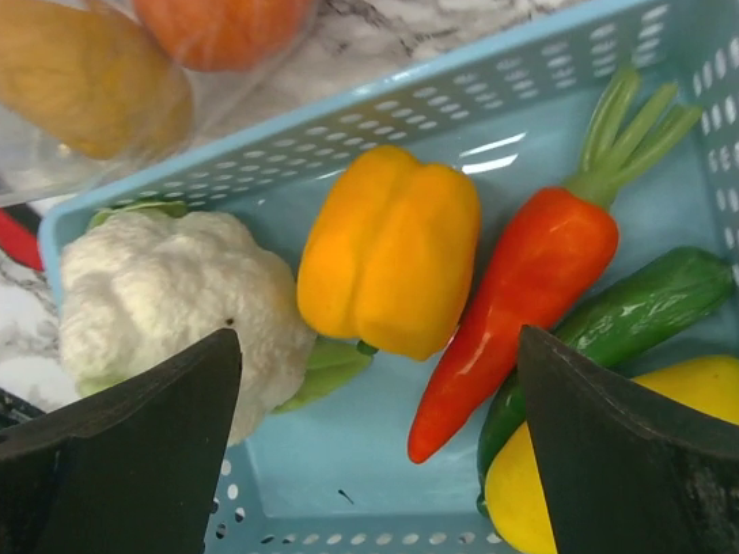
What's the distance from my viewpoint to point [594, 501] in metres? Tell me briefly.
Measured from the camera, point [594, 501] is 0.088 m away.
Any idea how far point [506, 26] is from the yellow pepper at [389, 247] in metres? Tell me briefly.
The direct distance between point [506, 26] and the yellow pepper at [389, 247] works out to 0.121 m.
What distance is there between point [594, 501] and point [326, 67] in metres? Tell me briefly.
In the real scene, point [594, 501] and point [326, 67] are separated by 0.242 m, point to point.
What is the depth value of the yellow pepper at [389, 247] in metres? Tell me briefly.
Along the camera's viewing axis, the yellow pepper at [389, 247] is 0.199 m out.
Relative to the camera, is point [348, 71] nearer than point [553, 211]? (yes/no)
No.
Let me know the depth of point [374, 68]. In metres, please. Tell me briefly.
Point [374, 68] has a depth from the camera of 0.263 m.
